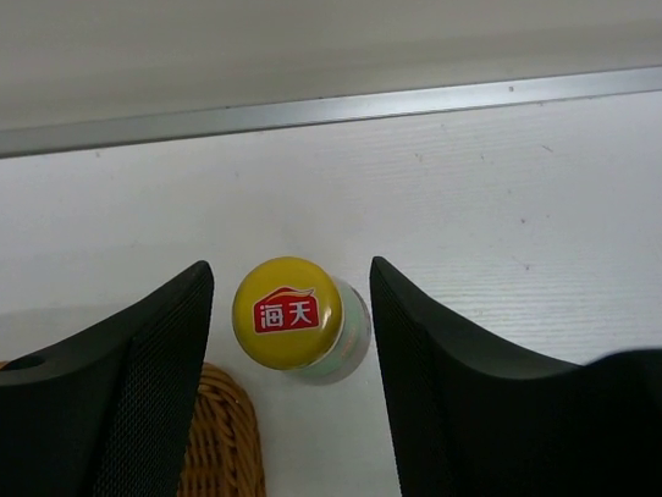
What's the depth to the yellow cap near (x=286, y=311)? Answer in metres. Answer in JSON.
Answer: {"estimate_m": 0.139}
